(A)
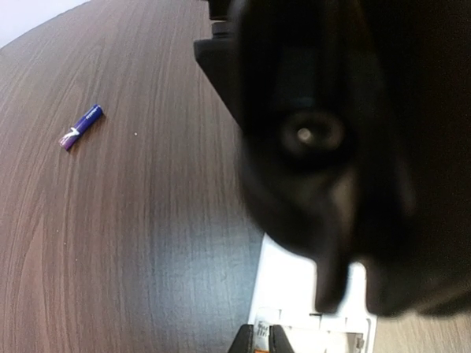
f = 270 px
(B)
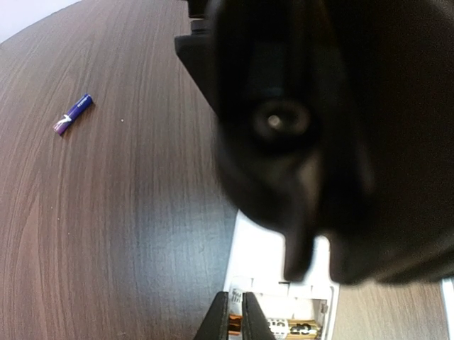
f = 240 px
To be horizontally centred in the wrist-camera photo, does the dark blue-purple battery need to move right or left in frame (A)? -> right
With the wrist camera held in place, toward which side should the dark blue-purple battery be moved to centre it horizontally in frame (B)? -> right
